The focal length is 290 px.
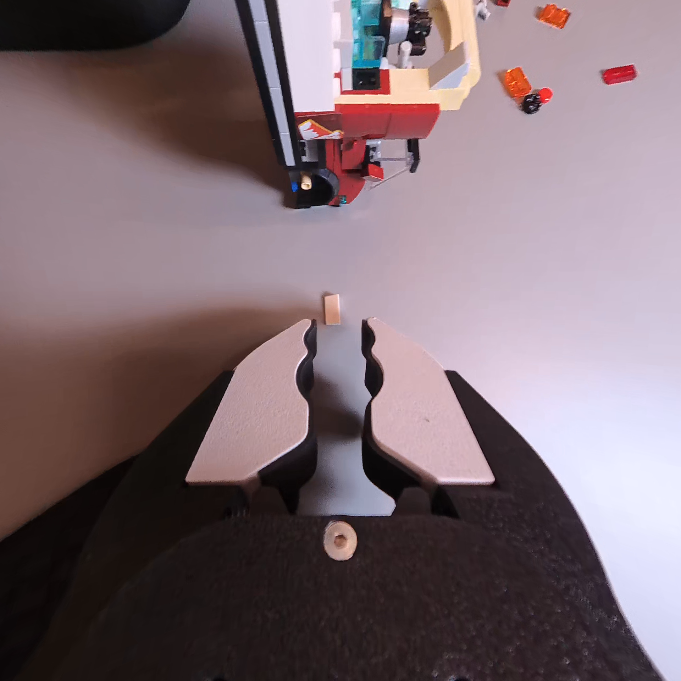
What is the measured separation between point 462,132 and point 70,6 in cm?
23.8

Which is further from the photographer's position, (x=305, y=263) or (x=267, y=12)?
(x=305, y=263)

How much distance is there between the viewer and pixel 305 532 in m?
0.051

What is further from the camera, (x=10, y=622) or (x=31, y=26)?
(x=31, y=26)

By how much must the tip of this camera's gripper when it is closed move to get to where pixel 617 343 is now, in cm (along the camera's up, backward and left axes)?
(-1.0, -1.2, -15.1)

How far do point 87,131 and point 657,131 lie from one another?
342 millimetres

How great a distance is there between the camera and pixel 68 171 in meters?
0.171

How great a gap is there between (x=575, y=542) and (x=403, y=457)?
0.111 feet

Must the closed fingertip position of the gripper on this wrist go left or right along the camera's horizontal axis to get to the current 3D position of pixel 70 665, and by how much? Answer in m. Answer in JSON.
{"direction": "left", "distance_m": 0.035}

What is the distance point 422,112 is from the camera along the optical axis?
99 mm

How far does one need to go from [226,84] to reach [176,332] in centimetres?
15.6

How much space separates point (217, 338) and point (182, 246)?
0.058 meters

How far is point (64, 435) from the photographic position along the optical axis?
0.154 m

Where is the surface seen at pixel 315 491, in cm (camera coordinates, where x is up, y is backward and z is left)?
(-7.9, -14.9, 1.3)

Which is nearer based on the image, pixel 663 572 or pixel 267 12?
pixel 267 12

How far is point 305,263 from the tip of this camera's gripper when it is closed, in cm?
4.5

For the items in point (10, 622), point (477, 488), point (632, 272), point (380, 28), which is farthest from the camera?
point (632, 272)

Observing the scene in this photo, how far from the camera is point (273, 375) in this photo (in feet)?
0.304

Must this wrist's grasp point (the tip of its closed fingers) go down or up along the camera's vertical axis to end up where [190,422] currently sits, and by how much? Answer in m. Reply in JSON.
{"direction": "down", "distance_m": 0.030}

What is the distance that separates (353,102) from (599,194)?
161mm

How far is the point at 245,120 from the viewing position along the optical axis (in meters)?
0.174

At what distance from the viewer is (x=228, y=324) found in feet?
0.525

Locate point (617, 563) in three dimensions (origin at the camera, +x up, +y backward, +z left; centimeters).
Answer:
(-11.1, -14.3, -13.9)

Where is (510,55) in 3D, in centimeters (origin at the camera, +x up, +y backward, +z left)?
(17.6, -17.7, -10.5)

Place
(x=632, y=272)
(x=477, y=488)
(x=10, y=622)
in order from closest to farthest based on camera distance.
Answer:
(x=477, y=488) < (x=10, y=622) < (x=632, y=272)

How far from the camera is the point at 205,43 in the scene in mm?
180

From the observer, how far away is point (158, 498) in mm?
60
